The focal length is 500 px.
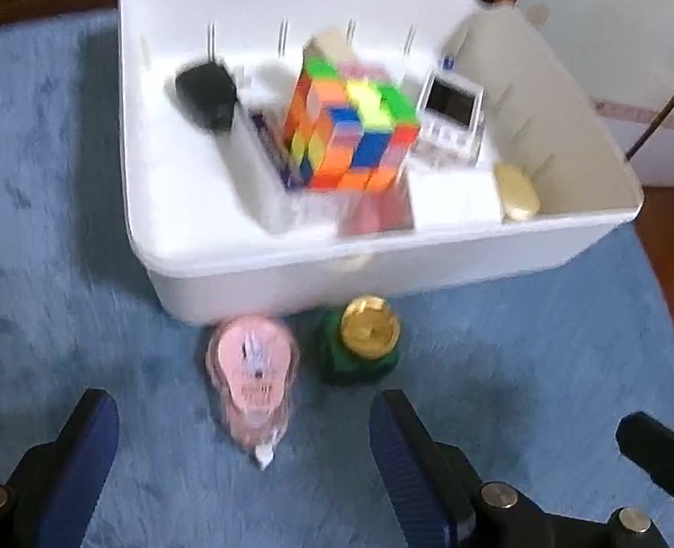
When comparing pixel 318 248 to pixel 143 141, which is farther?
pixel 143 141

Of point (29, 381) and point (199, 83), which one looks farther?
point (199, 83)

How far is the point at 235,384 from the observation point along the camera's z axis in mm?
238

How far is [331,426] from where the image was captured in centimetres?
25.5

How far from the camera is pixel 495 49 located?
38.6 centimetres

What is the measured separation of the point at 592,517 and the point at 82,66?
0.497 m

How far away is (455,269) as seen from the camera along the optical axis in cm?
28.1

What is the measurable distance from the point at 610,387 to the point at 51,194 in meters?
0.404

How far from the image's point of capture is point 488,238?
0.243 meters

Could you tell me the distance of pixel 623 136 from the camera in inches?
47.68

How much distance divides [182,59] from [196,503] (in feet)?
1.038

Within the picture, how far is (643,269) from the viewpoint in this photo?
372 mm

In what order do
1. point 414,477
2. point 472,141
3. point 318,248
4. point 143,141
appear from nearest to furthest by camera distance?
1. point 414,477
2. point 318,248
3. point 143,141
4. point 472,141

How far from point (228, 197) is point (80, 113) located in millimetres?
133

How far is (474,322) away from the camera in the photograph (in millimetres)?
306

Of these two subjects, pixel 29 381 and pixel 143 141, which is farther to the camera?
pixel 143 141

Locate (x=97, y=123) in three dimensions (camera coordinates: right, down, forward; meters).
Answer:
(-0.166, -0.109, 0.309)

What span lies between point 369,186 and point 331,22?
0.573 ft

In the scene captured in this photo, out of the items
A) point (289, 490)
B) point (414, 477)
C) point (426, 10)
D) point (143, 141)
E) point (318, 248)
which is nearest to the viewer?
point (414, 477)

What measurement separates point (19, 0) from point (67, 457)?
4.711 feet

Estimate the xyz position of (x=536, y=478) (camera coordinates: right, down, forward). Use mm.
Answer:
(127, 122, 269)

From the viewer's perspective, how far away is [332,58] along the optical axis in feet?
0.997

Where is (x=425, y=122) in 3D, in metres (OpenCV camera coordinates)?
(0.067, -0.108, 0.344)
